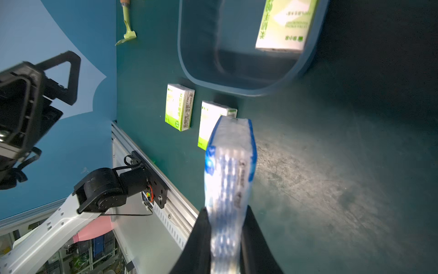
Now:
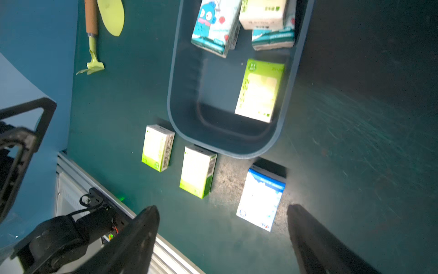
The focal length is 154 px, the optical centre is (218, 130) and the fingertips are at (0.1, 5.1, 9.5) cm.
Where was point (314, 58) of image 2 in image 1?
out of view
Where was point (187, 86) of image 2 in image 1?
[203, 28]
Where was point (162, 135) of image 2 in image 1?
[181, 91]
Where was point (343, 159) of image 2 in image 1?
out of view
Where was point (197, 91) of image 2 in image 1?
[215, 35]
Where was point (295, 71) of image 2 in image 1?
out of view
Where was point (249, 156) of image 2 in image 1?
[269, 89]
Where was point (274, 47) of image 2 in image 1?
out of view
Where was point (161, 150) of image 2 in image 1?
[180, 108]
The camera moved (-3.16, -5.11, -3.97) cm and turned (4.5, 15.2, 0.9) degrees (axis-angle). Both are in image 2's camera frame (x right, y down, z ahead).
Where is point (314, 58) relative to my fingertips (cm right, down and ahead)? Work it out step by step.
In image 1: out of view, so can't triangulate
Depth: about 20.6 cm
Right of the camera: about 12.9 cm
Down from the camera: about -9.0 cm
From the fingertips = (right, down, depth) - fingertips = (12.9, -9.0, 20.6) - (0.1, 5.1, 9.5) = (12.8, -14.1, 11.1) cm
Would closing now pinch that exact spot? no
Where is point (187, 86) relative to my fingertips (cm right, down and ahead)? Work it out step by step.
In image 1: (203, 28)
Lens distortion: small
Without the rotation = (203, 28) rotated by (-4.5, -15.2, -0.9) degrees = (160, 39)
Parallax in y = 39 - 86 = -47 px
Pixels from centre = 39 - 130 = -91 px
Depth = (focal length * move down - pixels from centre * move ahead) / parallax = (154 * (-5.11) - (-91) * (-3.97)) / (-47) = (-786.94 - 361.27) / (-47) = -1148.21 / (-47) = 24.4 cm
Right of the camera: about -4.9 cm
Down from the camera: about -6.5 cm
From the fingertips = (right, down, depth) - fingertips = (-4.9, -6.5, 24.4) - (0.1, 5.1, 9.5) = (-5.0, -11.6, 14.9) cm
Would closing now pinch that exact spot? no
